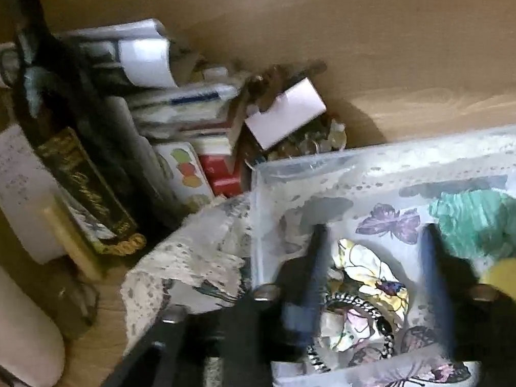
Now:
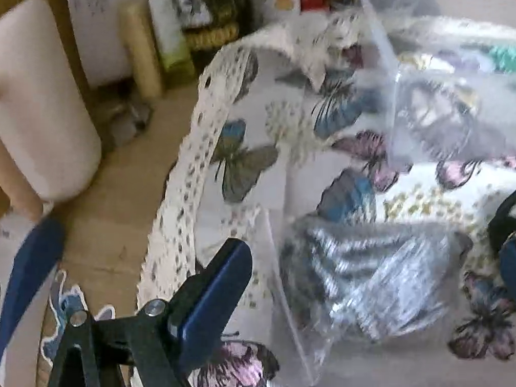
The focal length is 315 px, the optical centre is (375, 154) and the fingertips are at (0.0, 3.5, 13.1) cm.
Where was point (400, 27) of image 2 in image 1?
[323, 188]
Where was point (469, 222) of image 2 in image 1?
out of view
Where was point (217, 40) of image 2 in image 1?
[126, 250]
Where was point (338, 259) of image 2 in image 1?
out of view
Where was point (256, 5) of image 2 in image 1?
[163, 187]
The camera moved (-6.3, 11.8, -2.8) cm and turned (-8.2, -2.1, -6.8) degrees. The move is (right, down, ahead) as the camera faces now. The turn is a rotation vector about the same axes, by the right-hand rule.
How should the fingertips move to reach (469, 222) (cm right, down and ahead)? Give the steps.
Same point in image 1: out of view, so can't triangulate
Estimated depth ≈ 17.2 cm
Right of the camera ≈ 5.4 cm
Down from the camera ≈ 3.9 cm
Offset = (right, down, depth) - fingertips = (5.4, 3.9, 17.2) - (0.0, 3.5, 13.1) = (5.4, 0.4, 4.1) cm
Between the fingers? no
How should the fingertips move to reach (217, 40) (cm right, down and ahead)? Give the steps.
Same point in image 1: (126, 250)
Lens distortion: too large to triangulate
Estimated depth ≈ 22.2 cm
Right of the camera ≈ -12.9 cm
Down from the camera ≈ -9.3 cm
Offset = (right, down, depth) - fingertips = (-12.9, -9.3, 22.2) - (0.0, 3.5, 13.1) = (-12.9, -12.8, 9.1) cm
Between the fingers? no
